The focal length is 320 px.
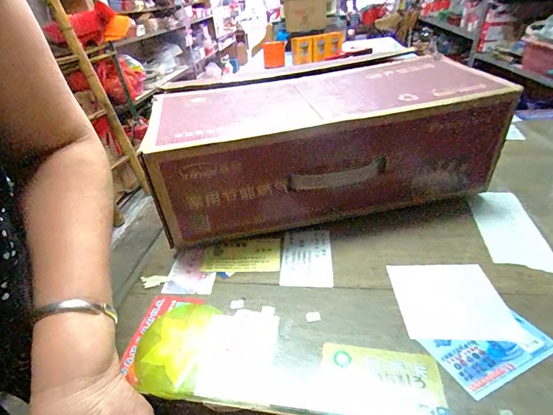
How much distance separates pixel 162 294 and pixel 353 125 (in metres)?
0.257

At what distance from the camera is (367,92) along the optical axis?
1.262 feet

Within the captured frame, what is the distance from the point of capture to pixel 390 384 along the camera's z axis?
238mm

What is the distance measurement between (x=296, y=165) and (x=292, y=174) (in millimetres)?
11

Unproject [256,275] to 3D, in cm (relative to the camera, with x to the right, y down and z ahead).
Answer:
(-2.2, 7.2, 33.5)

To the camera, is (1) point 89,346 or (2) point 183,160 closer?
(1) point 89,346

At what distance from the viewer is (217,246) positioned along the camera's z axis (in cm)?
36.5

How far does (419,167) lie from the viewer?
14.74 inches

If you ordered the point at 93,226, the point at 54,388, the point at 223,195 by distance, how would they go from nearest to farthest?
1. the point at 54,388
2. the point at 93,226
3. the point at 223,195

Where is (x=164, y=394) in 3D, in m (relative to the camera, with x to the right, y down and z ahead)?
(-0.087, 0.145, 0.240)

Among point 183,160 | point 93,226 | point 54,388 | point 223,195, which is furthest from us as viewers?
point 223,195

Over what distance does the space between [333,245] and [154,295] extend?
0.655ft

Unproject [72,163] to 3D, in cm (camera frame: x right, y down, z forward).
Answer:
(-18.1, -3.9, 26.9)

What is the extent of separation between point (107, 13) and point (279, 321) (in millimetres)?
2321

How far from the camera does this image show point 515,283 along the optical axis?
30.5 centimetres

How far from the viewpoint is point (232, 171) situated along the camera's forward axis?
32.9 cm

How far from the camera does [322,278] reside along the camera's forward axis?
0.326 m

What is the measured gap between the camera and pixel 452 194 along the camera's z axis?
1.306ft

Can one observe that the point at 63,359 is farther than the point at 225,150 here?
No

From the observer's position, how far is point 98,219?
0.273 m

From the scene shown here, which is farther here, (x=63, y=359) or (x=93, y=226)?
(x=93, y=226)

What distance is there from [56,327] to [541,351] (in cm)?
36.1

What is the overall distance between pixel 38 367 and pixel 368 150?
33.4 centimetres
